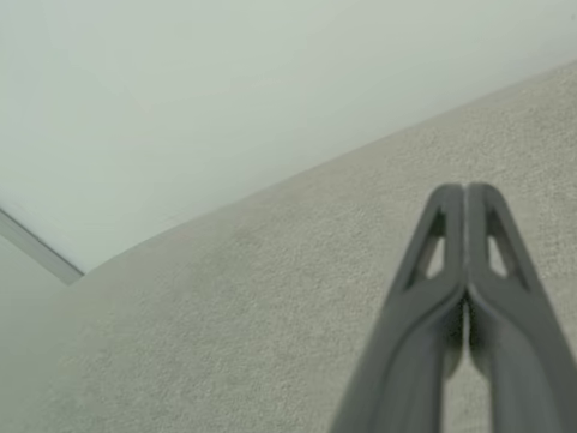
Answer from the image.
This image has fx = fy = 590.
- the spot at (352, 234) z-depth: 41.8 cm.
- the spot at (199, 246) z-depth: 60.5 cm.
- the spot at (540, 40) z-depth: 58.8 cm.
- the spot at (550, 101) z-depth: 38.7 cm.
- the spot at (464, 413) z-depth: 24.4 cm.
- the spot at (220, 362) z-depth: 40.6 cm.
